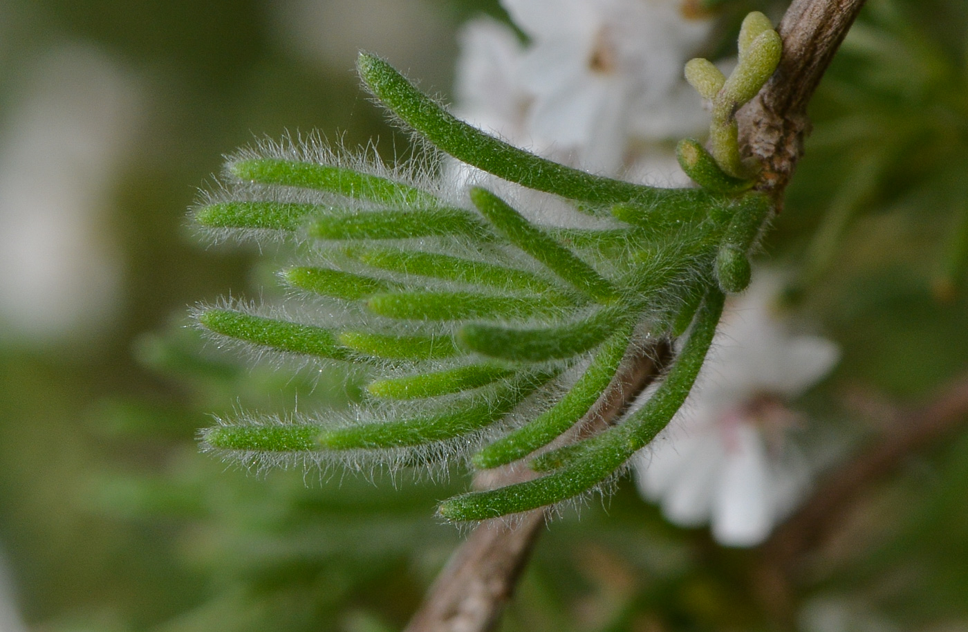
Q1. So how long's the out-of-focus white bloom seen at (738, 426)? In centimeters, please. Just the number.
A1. 1.1

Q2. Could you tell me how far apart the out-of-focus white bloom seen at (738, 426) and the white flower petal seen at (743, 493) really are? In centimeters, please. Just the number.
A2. 0.3

